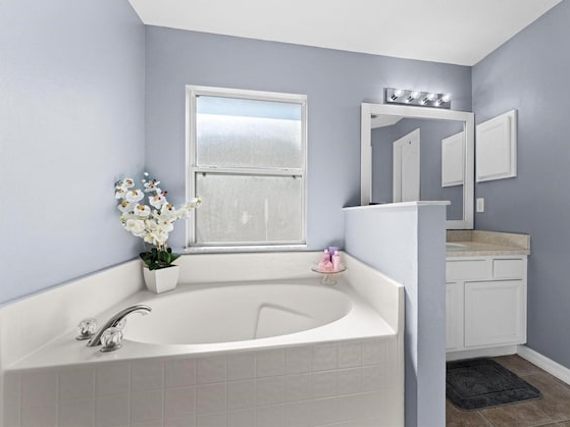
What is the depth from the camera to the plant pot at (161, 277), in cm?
180.7
